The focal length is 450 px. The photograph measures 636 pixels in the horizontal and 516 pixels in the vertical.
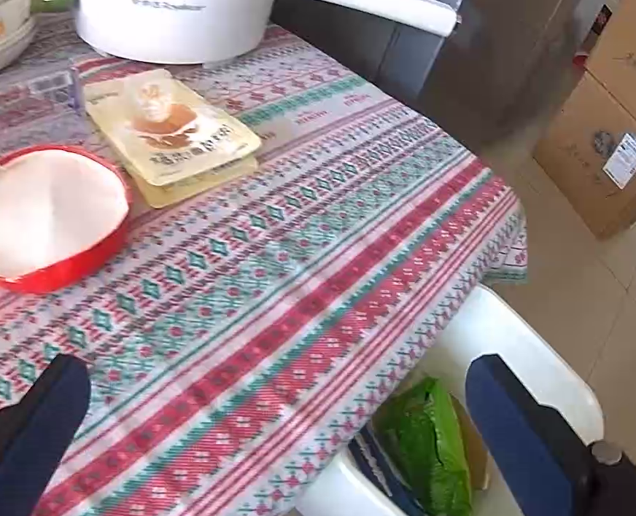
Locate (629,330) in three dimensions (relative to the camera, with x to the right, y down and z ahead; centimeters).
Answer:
(72.2, 17.6, 84.6)

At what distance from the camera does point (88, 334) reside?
222mm

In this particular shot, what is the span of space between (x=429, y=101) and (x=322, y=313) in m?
0.446

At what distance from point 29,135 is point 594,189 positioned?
117.1 cm

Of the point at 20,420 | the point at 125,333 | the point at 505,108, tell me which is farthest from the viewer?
the point at 505,108

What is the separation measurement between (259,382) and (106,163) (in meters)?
0.179

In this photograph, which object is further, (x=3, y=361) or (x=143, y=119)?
(x=143, y=119)

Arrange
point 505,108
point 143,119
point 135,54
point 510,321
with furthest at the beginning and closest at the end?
point 505,108, point 510,321, point 135,54, point 143,119

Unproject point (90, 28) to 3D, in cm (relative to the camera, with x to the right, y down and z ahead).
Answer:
(-21.2, -21.6, 34.2)

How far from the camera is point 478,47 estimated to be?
58.0 centimetres

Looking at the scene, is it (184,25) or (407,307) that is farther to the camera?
(184,25)

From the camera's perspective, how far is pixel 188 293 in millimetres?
257

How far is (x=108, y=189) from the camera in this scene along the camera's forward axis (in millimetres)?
271

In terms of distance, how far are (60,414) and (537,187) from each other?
1.159 m

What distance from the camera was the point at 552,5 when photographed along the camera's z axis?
2.183 feet

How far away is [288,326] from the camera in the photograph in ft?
0.864

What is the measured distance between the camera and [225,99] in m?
0.382

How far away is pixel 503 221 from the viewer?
15.17 inches

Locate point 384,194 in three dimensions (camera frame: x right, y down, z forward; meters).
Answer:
(0.054, -0.051, 0.360)

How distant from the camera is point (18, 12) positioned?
0.954 feet

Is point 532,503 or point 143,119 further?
point 143,119

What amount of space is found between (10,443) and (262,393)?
0.175m

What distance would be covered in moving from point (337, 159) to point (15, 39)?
1.034 ft
